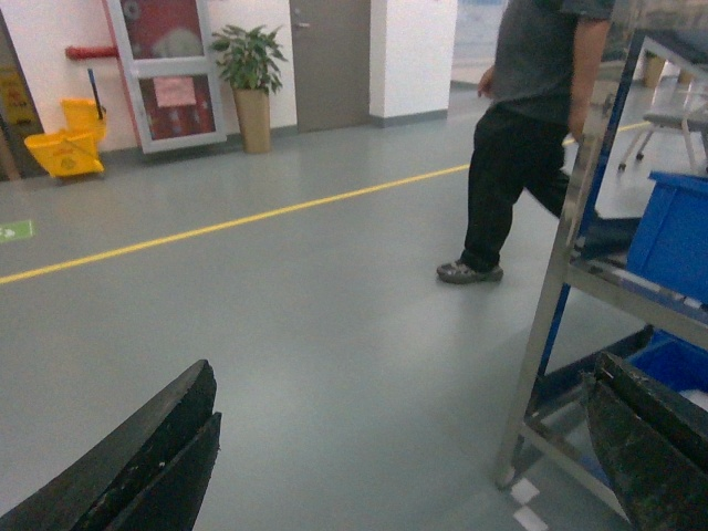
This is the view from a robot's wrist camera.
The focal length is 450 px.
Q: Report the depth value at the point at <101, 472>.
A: approx. 2.6 inches
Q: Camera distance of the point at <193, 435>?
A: approx. 3.4 inches
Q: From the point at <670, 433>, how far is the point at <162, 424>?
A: approx. 3.5 inches
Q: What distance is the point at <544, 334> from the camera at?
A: approx. 34.7 inches
